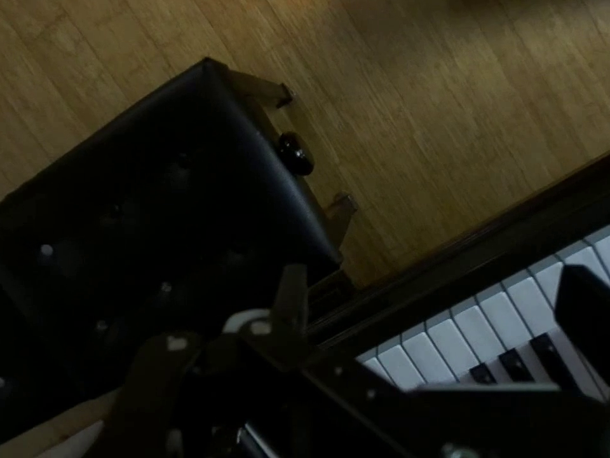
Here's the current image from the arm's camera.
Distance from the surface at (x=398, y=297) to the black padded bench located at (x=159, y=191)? 418 mm
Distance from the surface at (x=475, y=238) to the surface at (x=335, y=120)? 729 mm
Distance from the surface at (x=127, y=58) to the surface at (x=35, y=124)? 304 mm
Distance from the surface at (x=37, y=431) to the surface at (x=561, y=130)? 1644 mm
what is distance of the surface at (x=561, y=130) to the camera 989 mm
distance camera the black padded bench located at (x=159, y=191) 686 mm
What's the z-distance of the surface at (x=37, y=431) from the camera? 1446 mm
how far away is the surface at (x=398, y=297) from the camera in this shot 406 mm
